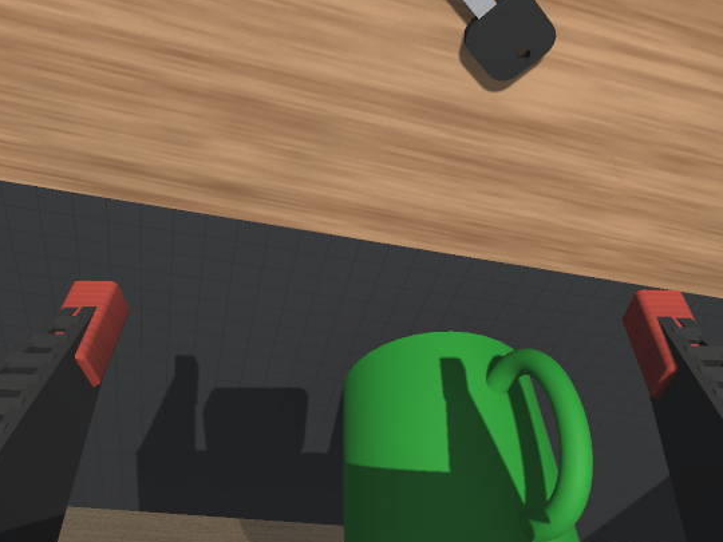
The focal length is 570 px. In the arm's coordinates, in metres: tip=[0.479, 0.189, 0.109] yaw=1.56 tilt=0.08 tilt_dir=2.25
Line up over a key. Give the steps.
Key: at (493, 18)
Going straight down, the gripper lands at: (360, 97)
Error right in the image ≈ 0.036 m
Error up in the image ≈ 0.024 m
Image right, in the arm's axes = (cos(yaw), sin(yaw)) = (cos(1.56), sin(1.56)) = (0.011, 1.000)
Image up, in the arm's axes = (-sin(yaw), cos(yaw)) = (-1.000, 0.011)
Move = error right × image right + error up × image up = 0.036 × (0.011, 1.000) + 0.024 × (-1.000, 0.011) = (-0.024, 0.036) m
Target = tip + move = (0.479, 0.189) + (-0.024, 0.036) = (0.455, 0.225) m
Distance to move = √((-0.024)² + 0.036²) = 0.043 m
Lined up already (within 0.02 m)? 0.043 ≥ 0.02, so no
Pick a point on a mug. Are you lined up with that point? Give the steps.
Mug: at (461, 448)
Going straight down, the gripper lands at: (360, 97)
Error right in the image ≈ 0.033 m
Error up in the image ≈ -0.114 m
Image right, in the arm's axes = (cos(yaw), sin(yaw)) = (cos(1.56), sin(1.56)) = (0.011, 1.000)
Image up, in the arm's axes = (-sin(yaw), cos(yaw)) = (-1.000, 0.011)
Move = error right × image right + error up × image up = 0.033 × (0.011, 1.000) + (-0.114) × (-1.000, 0.011) = (0.114, 0.032) m
Target = tip + move = (0.479, 0.189) + (0.114, 0.032) = (0.593, 0.221) m
Distance to move = √(0.114² + 0.032²) = 0.118 m
Lined up (within 0.02 m)? 0.118 ≥ 0.02, so no
